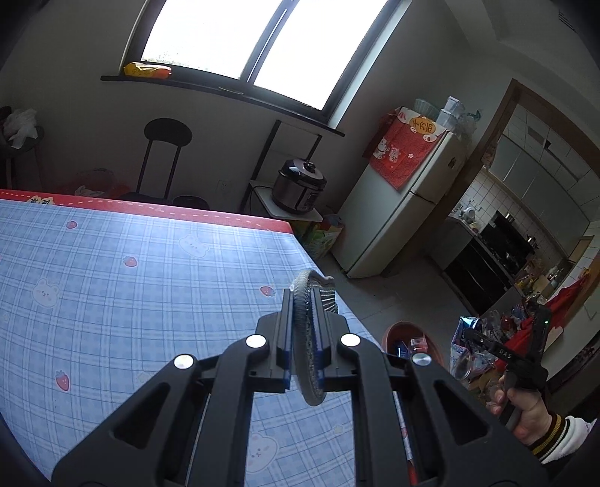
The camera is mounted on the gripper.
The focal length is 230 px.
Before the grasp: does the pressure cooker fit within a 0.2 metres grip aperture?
No
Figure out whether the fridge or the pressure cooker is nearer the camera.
The pressure cooker
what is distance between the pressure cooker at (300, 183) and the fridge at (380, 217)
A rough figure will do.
Approx. 0.7 metres
